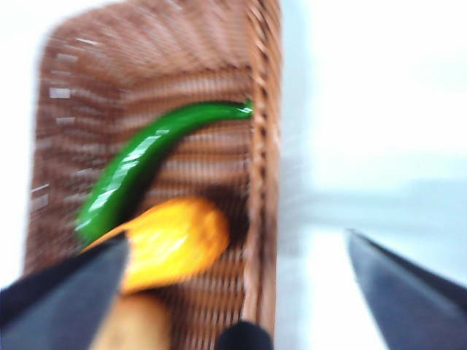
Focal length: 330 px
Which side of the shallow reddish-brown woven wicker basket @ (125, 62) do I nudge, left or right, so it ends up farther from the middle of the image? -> right
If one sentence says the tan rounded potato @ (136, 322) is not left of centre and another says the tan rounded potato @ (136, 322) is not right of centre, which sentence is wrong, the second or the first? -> the first
